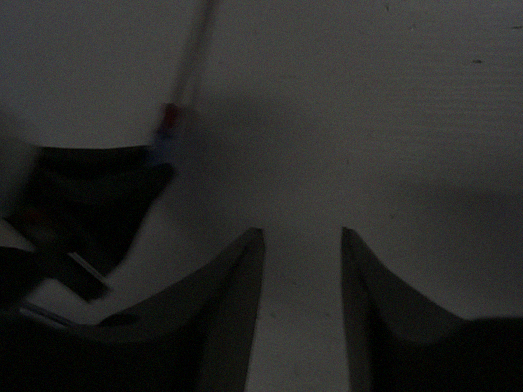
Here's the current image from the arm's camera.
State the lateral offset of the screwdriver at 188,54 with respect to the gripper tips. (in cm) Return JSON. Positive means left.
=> {"left_cm": 8.2}
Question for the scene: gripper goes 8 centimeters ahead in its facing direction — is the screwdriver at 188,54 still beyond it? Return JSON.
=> {"estimate": true}
